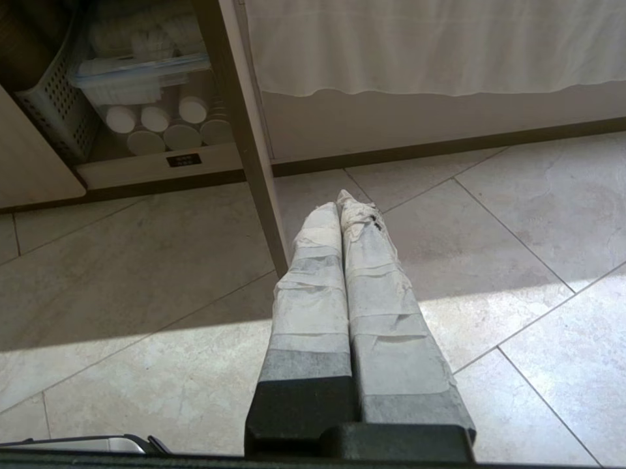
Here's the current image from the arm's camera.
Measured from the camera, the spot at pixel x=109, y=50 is 84.6cm away.
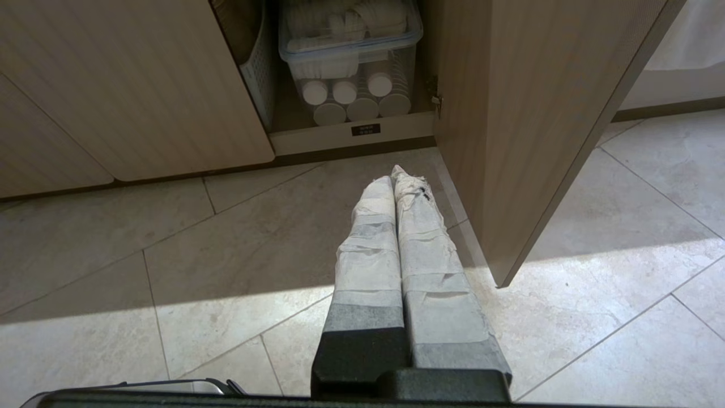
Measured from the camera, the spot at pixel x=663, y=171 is 86.7cm away.
